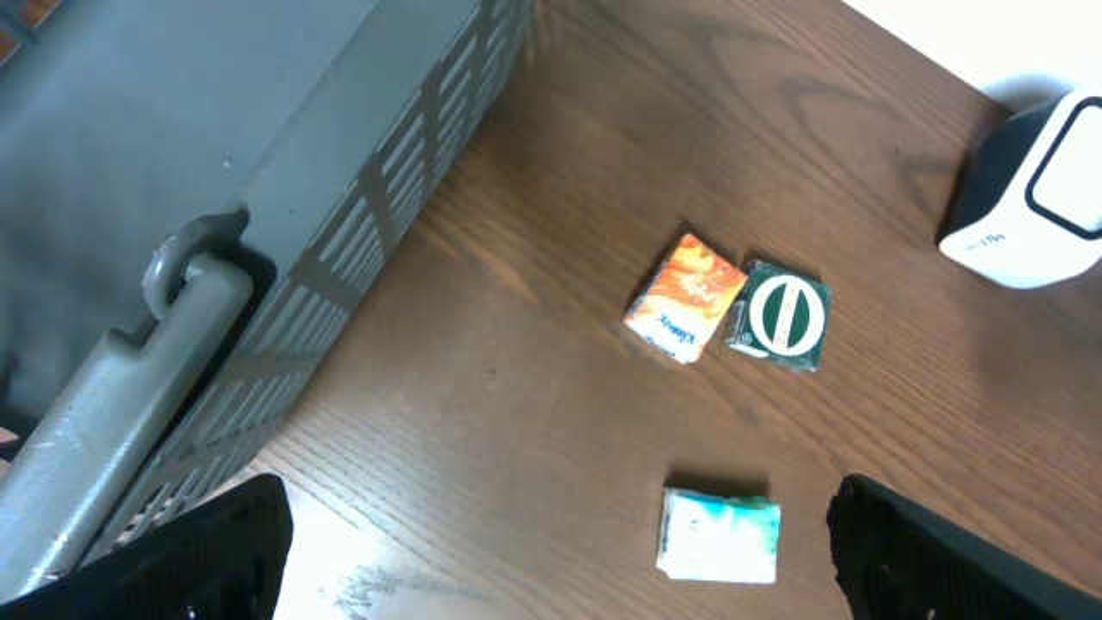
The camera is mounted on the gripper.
Q1. How wide is the orange packet where the fingers would close on it?
A1. around 5.3 centimetres

Q2. I'd like to know the distance between the orange packet seen at 679,309 and the grey basket seen at 331,164.
A2. around 25.1 centimetres

Q3. Need to know the nearer one: the grey basket or the orange packet.
A3. the grey basket

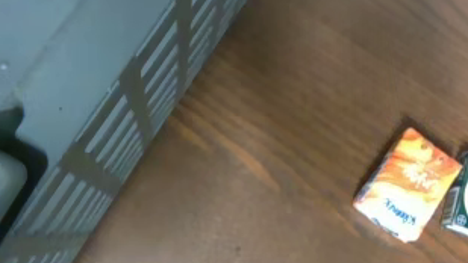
Q4. I'd like to know the distance between the orange packet seen at 405,189 and the grey basket seen at 126,50.
A4. around 24.5 centimetres

Q5. Need to know the nearer one: the orange packet or the grey basket.
A5. the grey basket

